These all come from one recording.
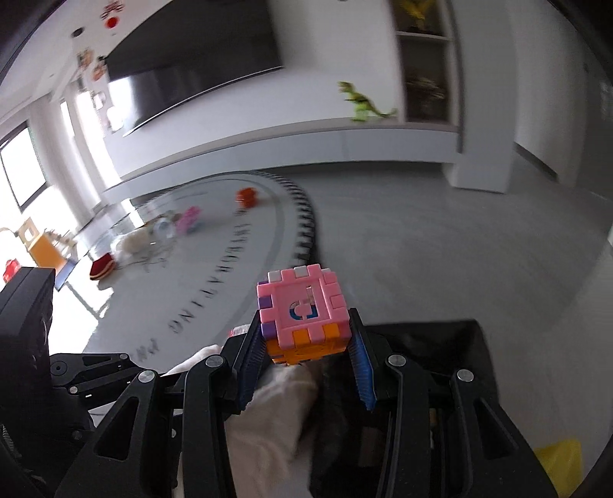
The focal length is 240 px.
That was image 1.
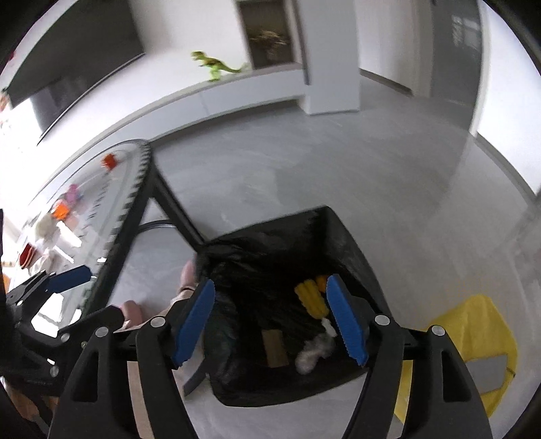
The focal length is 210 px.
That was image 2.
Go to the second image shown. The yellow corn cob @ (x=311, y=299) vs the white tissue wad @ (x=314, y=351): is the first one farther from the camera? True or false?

True

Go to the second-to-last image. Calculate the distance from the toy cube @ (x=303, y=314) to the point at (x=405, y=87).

Roughly 125.9 cm

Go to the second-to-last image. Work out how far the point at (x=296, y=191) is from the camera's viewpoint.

Roughly 46.7 cm

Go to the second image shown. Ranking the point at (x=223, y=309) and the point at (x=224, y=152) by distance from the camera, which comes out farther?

The point at (x=224, y=152)

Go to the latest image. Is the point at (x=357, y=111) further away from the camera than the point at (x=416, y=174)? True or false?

True

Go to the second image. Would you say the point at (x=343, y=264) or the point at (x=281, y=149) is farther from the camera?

The point at (x=281, y=149)

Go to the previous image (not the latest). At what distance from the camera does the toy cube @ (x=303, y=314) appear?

Roughly 10.4 cm

